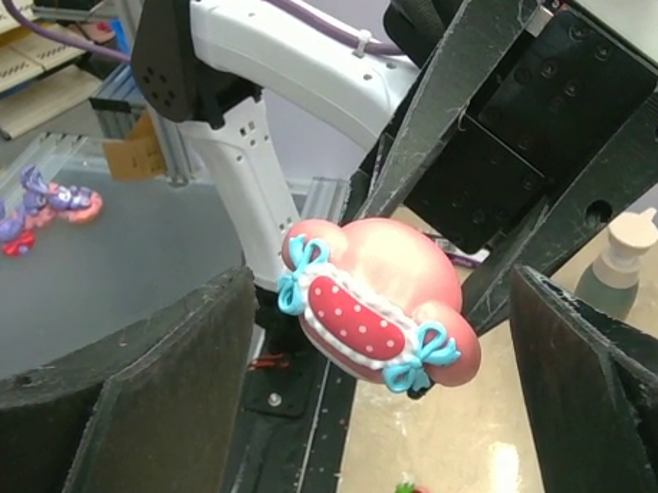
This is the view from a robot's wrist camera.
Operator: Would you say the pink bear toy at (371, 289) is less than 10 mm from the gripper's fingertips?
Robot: No
